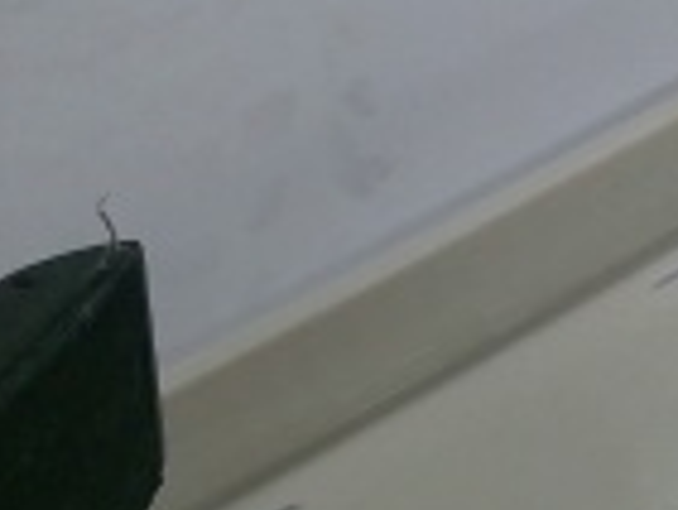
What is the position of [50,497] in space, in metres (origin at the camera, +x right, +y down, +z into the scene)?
(-0.021, 0.018, 0.082)

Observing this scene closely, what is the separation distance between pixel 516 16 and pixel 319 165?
6.4 centimetres

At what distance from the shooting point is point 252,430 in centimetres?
19.0

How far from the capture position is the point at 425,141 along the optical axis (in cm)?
23.8

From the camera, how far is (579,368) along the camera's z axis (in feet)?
0.65

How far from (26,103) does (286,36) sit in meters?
0.06

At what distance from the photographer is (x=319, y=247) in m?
0.23

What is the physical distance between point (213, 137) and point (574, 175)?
0.10m

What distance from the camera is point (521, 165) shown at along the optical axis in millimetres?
229

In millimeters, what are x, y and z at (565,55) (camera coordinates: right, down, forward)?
(55, -48, 245)

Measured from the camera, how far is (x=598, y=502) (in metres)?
0.18

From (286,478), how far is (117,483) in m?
0.11

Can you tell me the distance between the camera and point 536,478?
189mm

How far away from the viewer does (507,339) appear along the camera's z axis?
0.670ft

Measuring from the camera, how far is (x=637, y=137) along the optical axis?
18.3 cm

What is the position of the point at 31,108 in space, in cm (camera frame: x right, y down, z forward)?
(-7.2, -3.5, 26.2)

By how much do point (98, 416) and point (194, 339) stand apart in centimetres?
13.2
